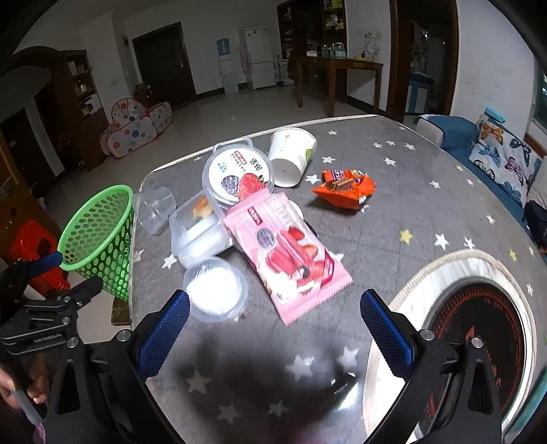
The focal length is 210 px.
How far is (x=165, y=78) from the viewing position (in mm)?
3117

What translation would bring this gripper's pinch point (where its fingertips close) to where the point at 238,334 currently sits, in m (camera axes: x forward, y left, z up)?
(0.056, 0.035, -0.062)

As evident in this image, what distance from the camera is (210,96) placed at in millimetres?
3810

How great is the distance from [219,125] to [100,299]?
7.622ft

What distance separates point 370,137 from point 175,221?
44.8 centimetres

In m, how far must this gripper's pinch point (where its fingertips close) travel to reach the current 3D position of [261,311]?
0.083

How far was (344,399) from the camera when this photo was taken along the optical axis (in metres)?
0.133

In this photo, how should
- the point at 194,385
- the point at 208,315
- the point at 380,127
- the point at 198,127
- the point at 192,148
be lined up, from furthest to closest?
the point at 198,127
the point at 192,148
the point at 380,127
the point at 208,315
the point at 194,385

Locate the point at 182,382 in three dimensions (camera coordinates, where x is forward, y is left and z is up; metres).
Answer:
(0.153, 0.089, -0.146)

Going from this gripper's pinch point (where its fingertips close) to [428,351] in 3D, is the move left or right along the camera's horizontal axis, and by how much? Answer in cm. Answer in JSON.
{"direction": "right", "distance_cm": 5.5}

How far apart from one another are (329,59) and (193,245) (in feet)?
7.706

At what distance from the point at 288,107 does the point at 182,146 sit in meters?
1.544

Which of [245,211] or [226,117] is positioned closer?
[245,211]

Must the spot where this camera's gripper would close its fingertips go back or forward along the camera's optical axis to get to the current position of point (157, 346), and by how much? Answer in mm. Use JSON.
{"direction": "back", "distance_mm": 60}

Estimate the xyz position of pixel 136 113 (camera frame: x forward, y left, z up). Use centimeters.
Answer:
(274.7, 247.1, 214.9)

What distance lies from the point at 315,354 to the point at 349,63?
8.325ft

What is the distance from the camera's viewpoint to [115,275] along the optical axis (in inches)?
14.87

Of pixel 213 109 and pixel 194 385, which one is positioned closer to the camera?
pixel 194 385

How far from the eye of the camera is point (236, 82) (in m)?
3.694

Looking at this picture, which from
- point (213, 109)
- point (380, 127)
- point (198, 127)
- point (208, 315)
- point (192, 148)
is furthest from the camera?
point (213, 109)

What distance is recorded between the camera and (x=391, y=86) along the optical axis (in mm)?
1775

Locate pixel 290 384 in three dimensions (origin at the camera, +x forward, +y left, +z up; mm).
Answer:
(150, -15, -133)

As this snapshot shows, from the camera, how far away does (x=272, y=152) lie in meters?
0.289

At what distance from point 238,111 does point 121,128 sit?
5.558 ft

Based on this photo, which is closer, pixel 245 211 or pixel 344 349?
pixel 344 349

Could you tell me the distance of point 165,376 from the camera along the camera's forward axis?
0.510ft

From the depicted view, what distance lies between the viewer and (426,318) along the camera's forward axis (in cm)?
16.8
